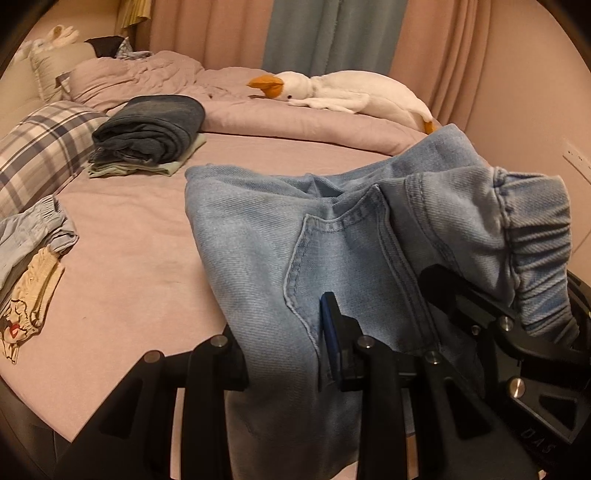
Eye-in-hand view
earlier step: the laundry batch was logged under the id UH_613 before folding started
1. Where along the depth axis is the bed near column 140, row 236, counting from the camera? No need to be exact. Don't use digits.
Twenty-five centimetres
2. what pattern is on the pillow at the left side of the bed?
plaid checks
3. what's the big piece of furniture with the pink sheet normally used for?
it's normally used for sleeping or resting on.
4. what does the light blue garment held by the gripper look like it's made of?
it looks like it's made of denim.
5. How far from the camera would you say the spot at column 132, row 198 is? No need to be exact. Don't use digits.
Thirty centimetres
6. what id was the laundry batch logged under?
UH_613
